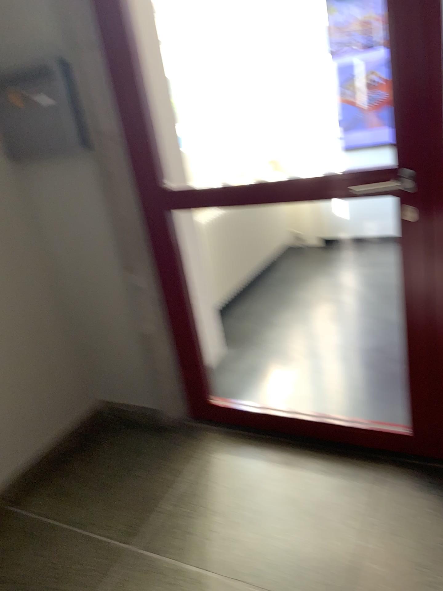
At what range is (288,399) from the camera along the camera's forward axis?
2373 millimetres

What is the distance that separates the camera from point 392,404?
2.06m

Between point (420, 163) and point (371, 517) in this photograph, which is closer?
point (420, 163)

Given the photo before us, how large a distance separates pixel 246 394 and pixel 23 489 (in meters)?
1.09

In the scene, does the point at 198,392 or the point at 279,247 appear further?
the point at 279,247

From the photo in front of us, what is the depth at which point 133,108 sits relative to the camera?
1864 mm

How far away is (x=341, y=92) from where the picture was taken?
13.0ft

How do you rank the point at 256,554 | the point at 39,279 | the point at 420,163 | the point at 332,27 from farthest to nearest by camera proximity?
the point at 332,27 → the point at 39,279 → the point at 256,554 → the point at 420,163

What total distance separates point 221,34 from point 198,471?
3556mm

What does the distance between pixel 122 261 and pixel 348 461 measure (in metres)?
1.22

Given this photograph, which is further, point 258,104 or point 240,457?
point 258,104

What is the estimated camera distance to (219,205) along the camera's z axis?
186 cm

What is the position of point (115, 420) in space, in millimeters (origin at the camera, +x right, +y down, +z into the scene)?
(-536, 632, 2471)

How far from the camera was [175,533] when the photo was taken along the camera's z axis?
5.70 feet

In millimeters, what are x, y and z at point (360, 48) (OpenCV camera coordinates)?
(1049, -1870, 3764)

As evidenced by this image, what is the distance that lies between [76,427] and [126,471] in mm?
462

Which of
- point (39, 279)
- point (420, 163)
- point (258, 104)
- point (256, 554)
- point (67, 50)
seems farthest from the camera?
point (258, 104)

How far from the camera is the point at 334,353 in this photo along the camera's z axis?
8.89 feet

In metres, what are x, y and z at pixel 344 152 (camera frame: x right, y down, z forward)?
(1.01, -1.18, 4.12)

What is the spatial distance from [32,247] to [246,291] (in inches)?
73.8

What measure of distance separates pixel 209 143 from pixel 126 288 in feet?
7.28

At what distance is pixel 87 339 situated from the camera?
2416 millimetres

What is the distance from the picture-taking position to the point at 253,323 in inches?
127
